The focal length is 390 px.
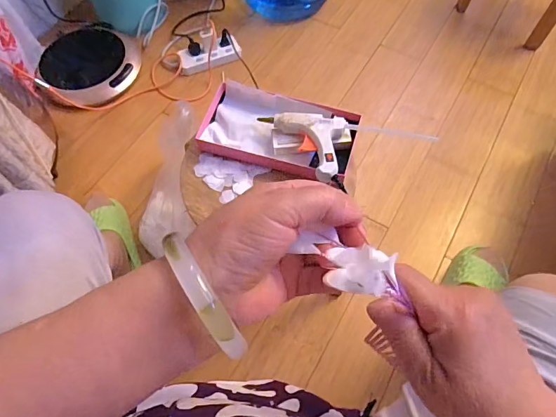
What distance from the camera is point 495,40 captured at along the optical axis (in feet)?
3.551

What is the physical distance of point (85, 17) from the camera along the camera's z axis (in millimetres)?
1072

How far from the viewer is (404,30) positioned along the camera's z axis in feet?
3.589

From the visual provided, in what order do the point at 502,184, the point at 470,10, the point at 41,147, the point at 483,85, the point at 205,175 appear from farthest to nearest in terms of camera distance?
1. the point at 470,10
2. the point at 483,85
3. the point at 502,184
4. the point at 41,147
5. the point at 205,175

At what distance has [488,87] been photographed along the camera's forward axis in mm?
1019

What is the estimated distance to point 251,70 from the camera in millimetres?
1029

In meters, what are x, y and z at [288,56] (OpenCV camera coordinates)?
(0.029, -0.405, 1.049)

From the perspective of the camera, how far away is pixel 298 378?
0.723m

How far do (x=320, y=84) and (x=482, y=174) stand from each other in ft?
1.465

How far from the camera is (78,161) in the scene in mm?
936

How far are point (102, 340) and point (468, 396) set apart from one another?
0.191 meters

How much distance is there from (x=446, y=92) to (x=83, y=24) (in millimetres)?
987

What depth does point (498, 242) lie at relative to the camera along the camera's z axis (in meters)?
0.835

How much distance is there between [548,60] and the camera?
3.449 feet

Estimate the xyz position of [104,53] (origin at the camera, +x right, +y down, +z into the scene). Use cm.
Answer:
(-50.1, -44.7, 113.6)

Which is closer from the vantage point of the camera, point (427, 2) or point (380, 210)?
point (380, 210)

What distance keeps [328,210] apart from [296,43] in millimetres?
964

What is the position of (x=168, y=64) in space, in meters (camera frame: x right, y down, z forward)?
(-0.287, -0.379, 1.034)

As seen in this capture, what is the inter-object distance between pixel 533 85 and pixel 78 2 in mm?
1213

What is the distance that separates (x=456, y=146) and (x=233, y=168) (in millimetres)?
620

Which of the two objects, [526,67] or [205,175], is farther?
[526,67]

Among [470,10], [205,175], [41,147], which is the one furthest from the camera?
[470,10]
